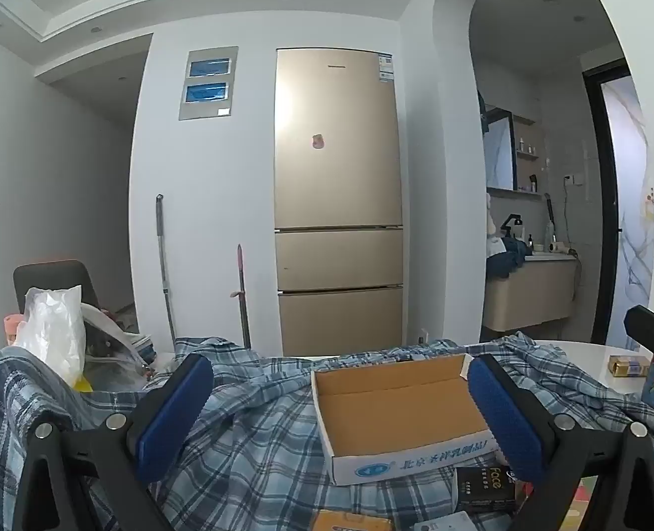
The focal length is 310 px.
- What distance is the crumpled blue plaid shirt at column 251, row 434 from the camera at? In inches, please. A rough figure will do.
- approx. 12 in
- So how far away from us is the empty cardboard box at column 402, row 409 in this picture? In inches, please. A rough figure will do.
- approx. 14 in
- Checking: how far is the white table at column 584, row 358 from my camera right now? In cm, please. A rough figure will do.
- approx. 41 cm
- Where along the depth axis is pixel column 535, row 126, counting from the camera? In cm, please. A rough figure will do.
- approx. 178 cm
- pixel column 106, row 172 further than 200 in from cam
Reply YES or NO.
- NO
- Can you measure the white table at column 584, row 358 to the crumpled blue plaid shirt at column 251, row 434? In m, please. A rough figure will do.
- approx. 0.59 m
